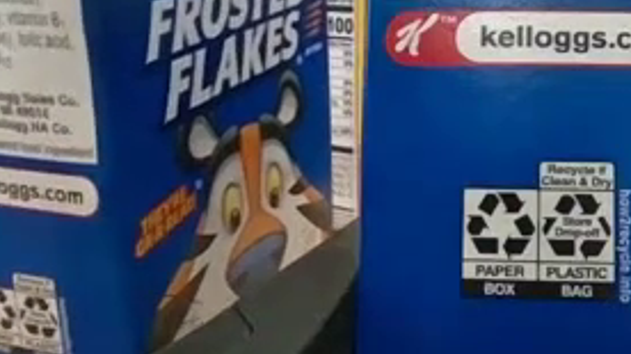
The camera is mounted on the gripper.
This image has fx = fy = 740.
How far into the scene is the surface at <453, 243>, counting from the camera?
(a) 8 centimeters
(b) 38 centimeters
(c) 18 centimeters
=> (a)
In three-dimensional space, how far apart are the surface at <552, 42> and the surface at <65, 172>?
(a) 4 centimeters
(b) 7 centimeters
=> (b)
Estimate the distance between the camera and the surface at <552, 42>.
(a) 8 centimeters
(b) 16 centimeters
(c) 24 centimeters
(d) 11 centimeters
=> (a)
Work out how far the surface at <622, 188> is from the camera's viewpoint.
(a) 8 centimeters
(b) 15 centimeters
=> (a)
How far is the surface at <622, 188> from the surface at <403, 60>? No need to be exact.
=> 3 centimeters
